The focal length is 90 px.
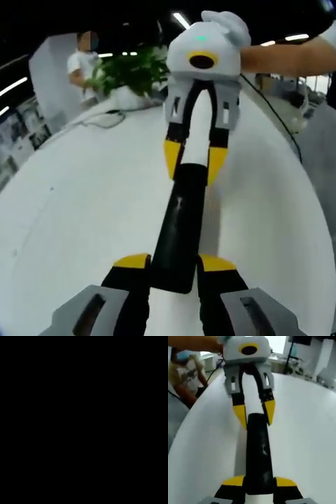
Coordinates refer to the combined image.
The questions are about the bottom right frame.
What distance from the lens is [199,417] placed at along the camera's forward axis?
0.261 m

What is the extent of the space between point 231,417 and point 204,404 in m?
0.136

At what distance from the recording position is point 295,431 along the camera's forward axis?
238mm

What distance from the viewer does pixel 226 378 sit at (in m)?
0.155

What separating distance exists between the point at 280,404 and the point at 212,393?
0.283 meters

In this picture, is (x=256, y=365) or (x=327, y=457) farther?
(x=327, y=457)

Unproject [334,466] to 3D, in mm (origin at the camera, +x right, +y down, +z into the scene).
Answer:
(226, 121, 155)

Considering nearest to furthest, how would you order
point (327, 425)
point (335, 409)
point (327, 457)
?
1. point (327, 457)
2. point (327, 425)
3. point (335, 409)

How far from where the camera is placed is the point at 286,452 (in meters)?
0.191

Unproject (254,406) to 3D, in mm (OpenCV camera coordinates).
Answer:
(9, -46, 305)

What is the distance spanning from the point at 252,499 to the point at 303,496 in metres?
0.105

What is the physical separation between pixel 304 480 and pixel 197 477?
8.91 inches

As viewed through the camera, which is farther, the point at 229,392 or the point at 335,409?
the point at 335,409

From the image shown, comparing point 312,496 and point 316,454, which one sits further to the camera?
point 316,454

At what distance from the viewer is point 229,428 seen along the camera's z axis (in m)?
0.233

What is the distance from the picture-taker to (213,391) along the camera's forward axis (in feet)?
1.252

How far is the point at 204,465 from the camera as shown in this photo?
0.524ft

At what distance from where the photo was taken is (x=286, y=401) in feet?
1.130

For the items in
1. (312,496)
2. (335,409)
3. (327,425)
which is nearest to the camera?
(312,496)

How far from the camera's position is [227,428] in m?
0.234

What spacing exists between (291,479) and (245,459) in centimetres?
10.6

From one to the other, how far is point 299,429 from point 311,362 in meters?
3.362

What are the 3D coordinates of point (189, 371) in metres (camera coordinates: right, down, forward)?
(-0.616, -0.492, 0.672)
